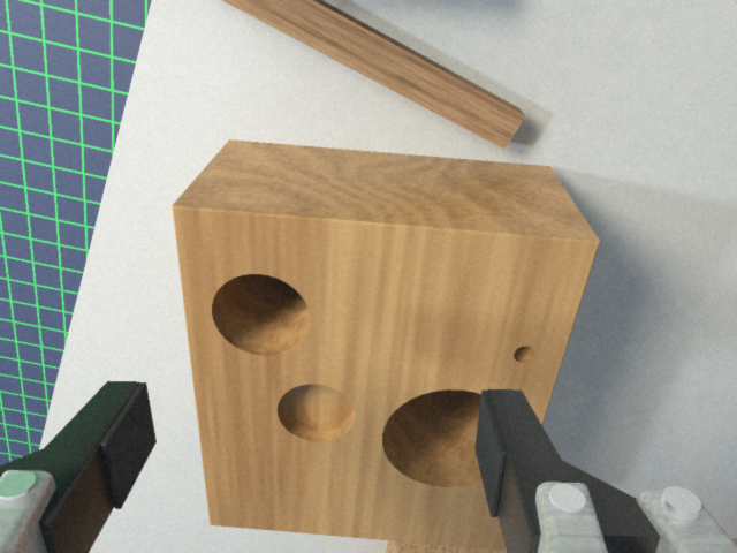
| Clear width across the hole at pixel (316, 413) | 2.3 cm |
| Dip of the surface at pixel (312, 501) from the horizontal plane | 0° |
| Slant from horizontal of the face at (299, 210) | 89° |
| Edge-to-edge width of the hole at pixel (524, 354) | 0.6 cm |
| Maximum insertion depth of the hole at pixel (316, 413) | 0.7 cm |
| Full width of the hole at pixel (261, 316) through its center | 2.7 cm |
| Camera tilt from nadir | 31° |
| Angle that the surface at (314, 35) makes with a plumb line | 90° |
